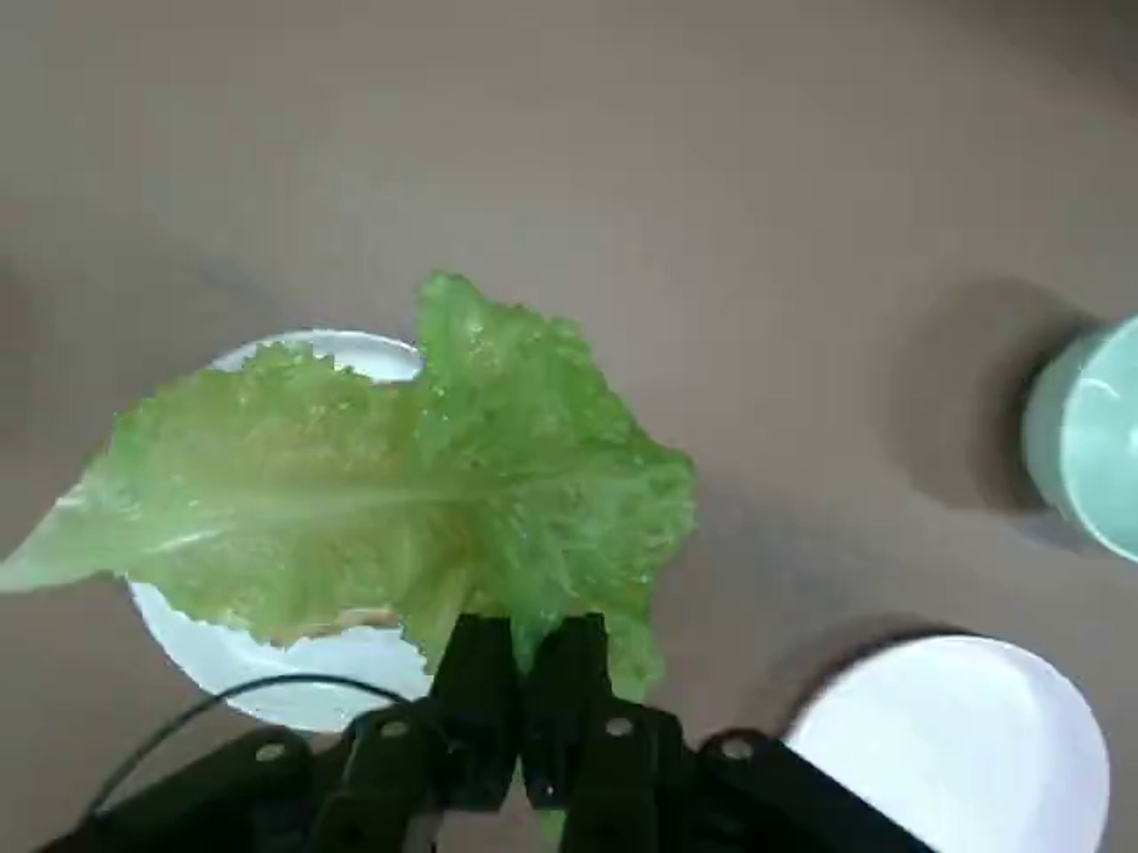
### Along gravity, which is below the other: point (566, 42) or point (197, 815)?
Point (566, 42)

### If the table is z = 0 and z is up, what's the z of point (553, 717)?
22.6 centimeters

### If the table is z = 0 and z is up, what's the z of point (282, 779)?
23.8 centimeters

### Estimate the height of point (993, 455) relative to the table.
0.0 centimeters

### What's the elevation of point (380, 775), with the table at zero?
24.2 centimeters

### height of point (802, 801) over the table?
25.0 centimeters

